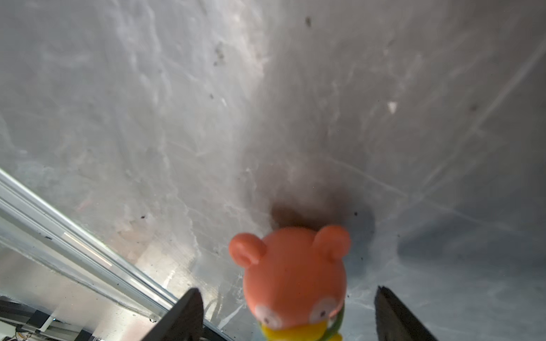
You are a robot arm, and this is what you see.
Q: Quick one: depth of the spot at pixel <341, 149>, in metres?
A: Roughly 0.074 m from the viewpoint.
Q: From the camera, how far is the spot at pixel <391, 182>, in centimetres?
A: About 7.7 cm from the camera.
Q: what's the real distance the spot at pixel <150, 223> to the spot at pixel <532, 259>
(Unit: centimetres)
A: It's about 17.9 cm.
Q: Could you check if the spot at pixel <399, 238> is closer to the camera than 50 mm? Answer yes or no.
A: no
